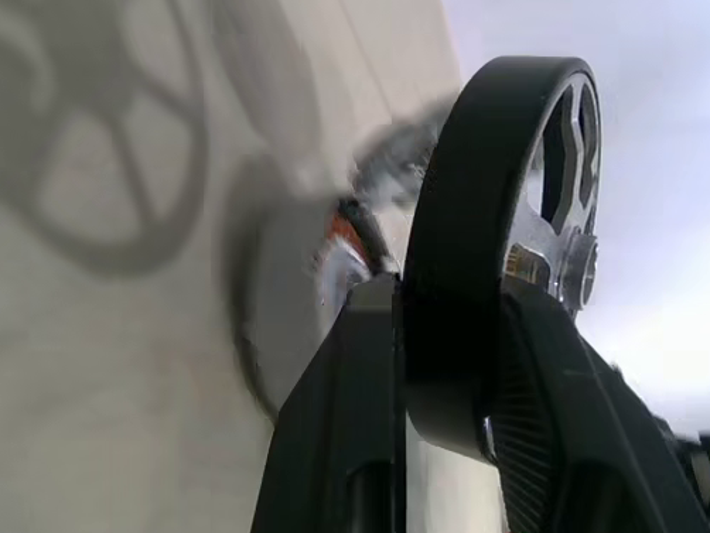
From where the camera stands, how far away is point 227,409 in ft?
0.579

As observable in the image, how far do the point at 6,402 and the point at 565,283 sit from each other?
129 millimetres

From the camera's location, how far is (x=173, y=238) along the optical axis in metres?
0.162

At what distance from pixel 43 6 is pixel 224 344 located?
102 mm

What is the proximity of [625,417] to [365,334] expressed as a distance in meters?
0.033

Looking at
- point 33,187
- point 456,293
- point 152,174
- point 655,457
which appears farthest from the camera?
point 152,174

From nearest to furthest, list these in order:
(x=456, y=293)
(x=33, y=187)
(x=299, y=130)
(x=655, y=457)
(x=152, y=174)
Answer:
(x=655, y=457) → (x=456, y=293) → (x=33, y=187) → (x=152, y=174) → (x=299, y=130)

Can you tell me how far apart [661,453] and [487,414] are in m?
0.031

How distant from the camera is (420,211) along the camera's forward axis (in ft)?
0.302

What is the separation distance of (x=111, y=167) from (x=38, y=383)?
0.179 feet

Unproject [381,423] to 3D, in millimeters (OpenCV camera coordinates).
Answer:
(3, 18, 64)

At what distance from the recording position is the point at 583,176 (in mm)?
139

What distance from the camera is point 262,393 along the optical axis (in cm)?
18.6

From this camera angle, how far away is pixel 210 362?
0.172 metres

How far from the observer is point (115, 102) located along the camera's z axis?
146 millimetres

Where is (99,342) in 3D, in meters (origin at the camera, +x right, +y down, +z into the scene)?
(-0.059, 0.018, 0.134)

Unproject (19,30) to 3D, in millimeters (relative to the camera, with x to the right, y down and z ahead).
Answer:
(-71, -50, 121)

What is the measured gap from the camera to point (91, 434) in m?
0.130

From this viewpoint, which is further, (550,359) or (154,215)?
(154,215)

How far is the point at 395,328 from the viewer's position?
77 mm

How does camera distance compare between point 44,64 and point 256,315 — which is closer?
point 44,64

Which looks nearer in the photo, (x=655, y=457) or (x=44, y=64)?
(x=655, y=457)

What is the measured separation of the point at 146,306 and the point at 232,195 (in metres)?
0.058
